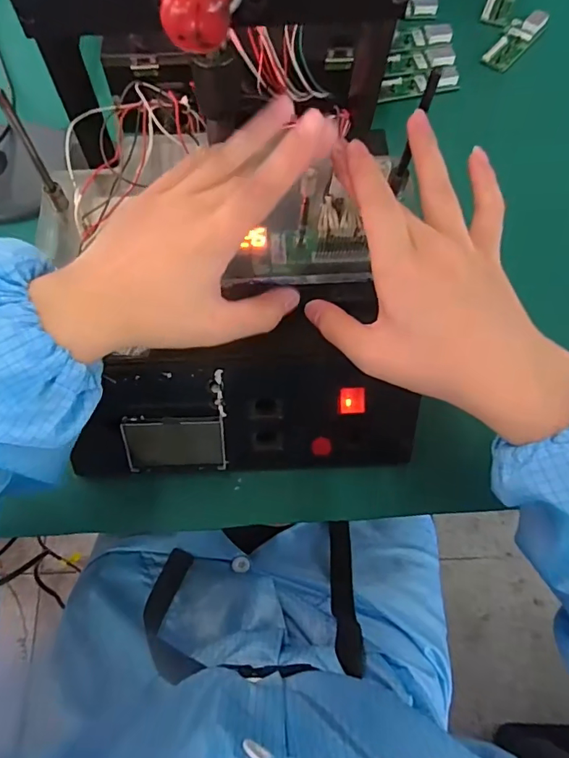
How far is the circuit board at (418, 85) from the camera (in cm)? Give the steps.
Endpoints: (379, 92), (459, 76)
Actual size: about 8.8 cm
Size in the image = sqrt((459 - 379)^2 + (92 - 76)^2) = 82 px
Focal length: about 490 px
Depth = focal length * actual size / size in the image = 490 * 8.8 / 82 = 52.6 cm
